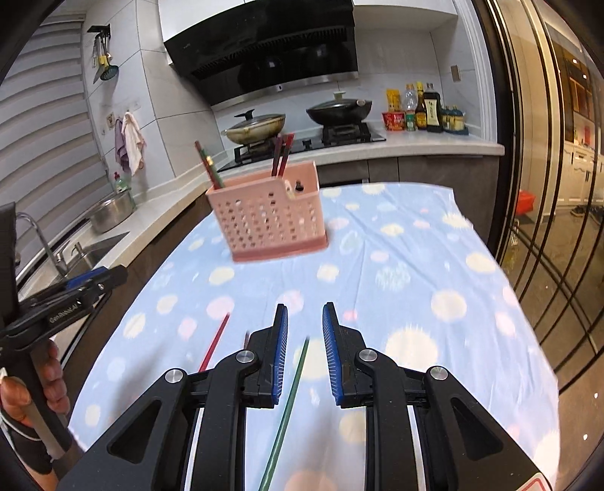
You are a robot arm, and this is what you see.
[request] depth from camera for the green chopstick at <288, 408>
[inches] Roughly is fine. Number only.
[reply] 8
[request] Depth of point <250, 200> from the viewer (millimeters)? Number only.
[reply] 364
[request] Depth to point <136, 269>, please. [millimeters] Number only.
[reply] 546
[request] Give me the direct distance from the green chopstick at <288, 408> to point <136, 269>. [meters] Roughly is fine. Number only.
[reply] 0.59
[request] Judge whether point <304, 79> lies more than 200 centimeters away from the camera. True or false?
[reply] false
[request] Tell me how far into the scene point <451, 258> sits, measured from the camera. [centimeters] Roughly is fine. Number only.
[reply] 32
